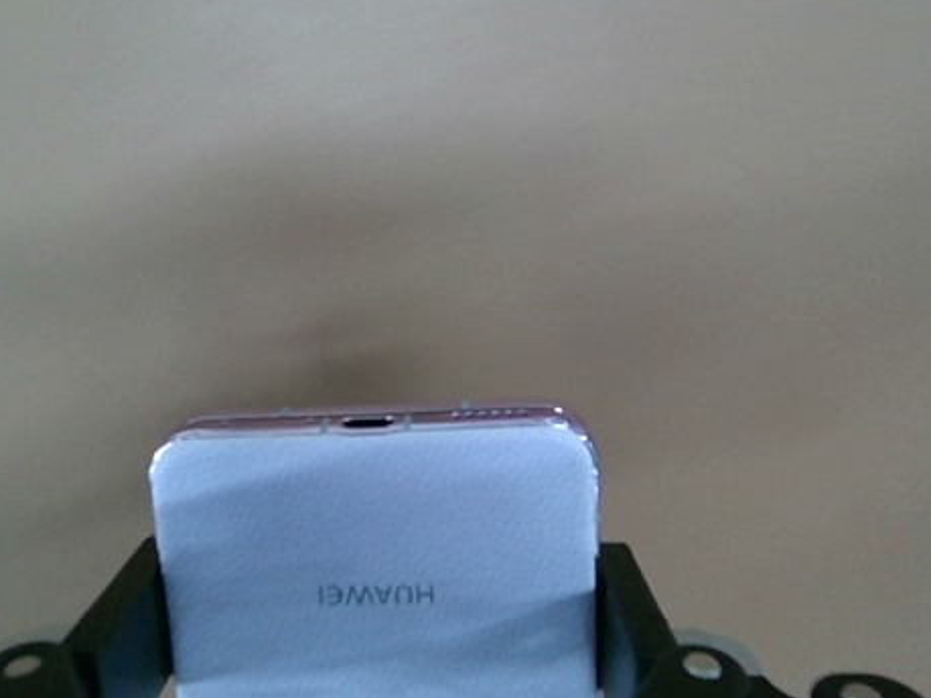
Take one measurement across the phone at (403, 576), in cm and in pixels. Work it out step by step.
Physical size ≈ 7.2 cm
Opposite edges: (166, 579), (596, 575)
Apparent size = sqrt((596 - 166)^2 + (579 - 575)^2) = 430 px
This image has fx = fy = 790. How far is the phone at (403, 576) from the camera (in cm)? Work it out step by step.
Distance from the camera = focal length * physical size / apparent size = 790 * 7.2 / 430 = 13.2 cm
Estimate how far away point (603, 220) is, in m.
0.25
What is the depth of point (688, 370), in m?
0.27
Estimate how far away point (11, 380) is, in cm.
23.8
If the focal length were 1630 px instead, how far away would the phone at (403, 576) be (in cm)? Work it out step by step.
Distance from the camera = focal length * physical size / apparent size = 1630 * 7.2 / 430 = 27.3 cm
